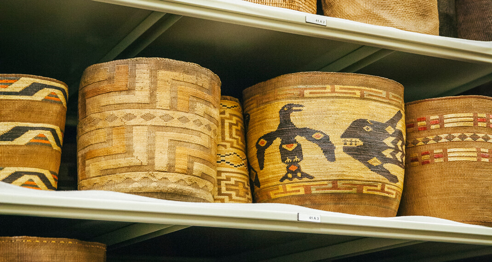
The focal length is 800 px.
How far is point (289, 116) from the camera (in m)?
1.259
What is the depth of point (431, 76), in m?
1.481
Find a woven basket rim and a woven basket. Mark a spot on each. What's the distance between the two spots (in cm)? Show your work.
Woven basket rim: at (320, 72), depth ≈ 125.3 cm
Woven basket: at (328, 141), depth ≈ 124.1 cm
Offset in the image plane ≈ 10.8 cm
Depth offset = 125.3 − 124.1 = 1.2 cm
Distance = √(offset in the image plane² + depth offset²) = √(10.8² + 1.2²) = 10.9 cm
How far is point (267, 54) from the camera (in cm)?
136.9
